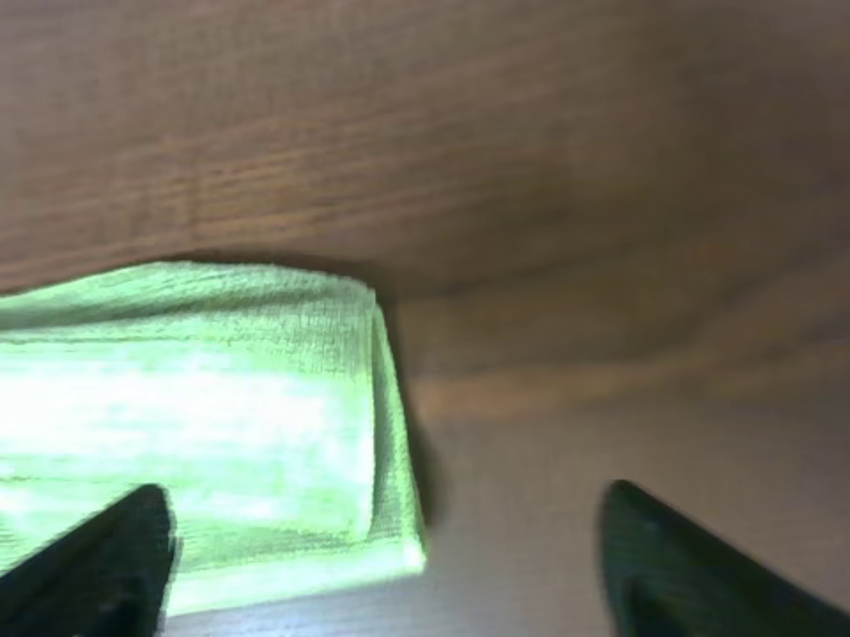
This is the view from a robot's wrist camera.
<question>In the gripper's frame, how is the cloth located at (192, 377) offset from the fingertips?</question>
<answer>6.1 centimetres to the left, 2.5 centimetres down, 9.0 centimetres forward</answer>
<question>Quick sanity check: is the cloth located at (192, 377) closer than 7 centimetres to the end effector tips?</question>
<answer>nope</answer>
